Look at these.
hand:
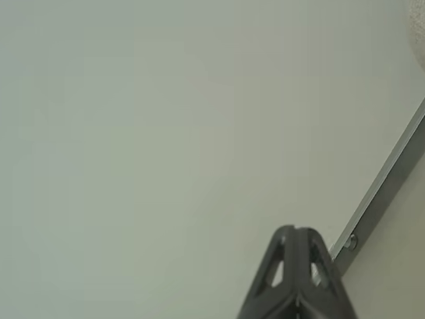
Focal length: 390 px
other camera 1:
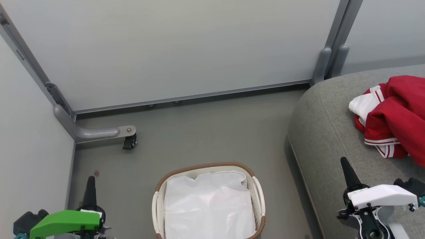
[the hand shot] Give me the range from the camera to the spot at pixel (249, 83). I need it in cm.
62.1
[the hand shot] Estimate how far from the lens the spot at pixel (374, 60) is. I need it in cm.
60.8
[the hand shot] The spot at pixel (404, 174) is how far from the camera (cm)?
73.3
